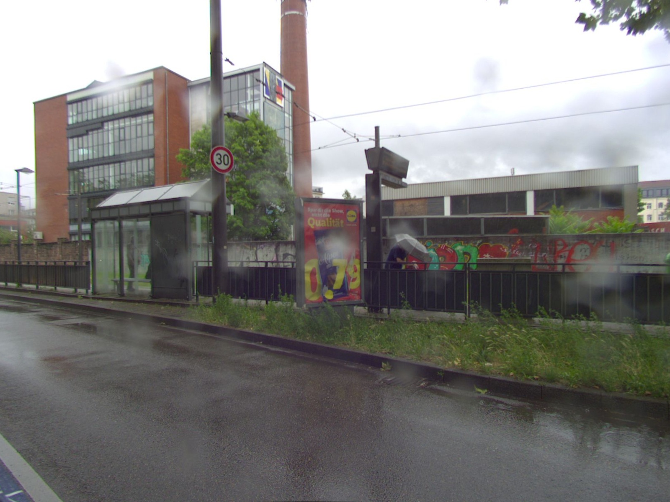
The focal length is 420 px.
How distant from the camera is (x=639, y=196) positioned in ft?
66.3

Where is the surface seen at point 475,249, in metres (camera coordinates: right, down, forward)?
(5.47, -0.05, 16.68)

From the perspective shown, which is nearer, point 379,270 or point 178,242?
point 379,270

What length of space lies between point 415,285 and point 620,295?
9.93 ft

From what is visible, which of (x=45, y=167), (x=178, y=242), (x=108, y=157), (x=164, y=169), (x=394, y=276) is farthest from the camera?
(x=45, y=167)

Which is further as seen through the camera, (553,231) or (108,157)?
(108,157)

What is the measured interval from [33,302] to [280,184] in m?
22.6

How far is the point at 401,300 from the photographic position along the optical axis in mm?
7793

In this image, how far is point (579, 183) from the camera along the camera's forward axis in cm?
2093

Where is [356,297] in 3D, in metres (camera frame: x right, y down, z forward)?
(0.38, 0.81, 7.63)

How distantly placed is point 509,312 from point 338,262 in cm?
294

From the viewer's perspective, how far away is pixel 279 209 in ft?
127

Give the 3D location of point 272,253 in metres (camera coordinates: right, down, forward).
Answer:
(-3.07, 0.13, 20.34)

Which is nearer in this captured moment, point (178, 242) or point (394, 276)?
point (394, 276)

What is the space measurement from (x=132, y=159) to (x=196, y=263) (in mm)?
33286

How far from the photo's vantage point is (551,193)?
70.3 feet

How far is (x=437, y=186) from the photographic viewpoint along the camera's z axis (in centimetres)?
2354

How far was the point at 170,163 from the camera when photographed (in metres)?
37.7

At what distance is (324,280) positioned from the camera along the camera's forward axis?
726cm

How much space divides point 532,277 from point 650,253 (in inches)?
471

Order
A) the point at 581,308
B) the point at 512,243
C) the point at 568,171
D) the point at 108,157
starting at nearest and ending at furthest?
the point at 581,308 → the point at 512,243 → the point at 568,171 → the point at 108,157

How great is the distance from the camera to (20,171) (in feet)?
50.6

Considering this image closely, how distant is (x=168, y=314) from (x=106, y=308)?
100 inches
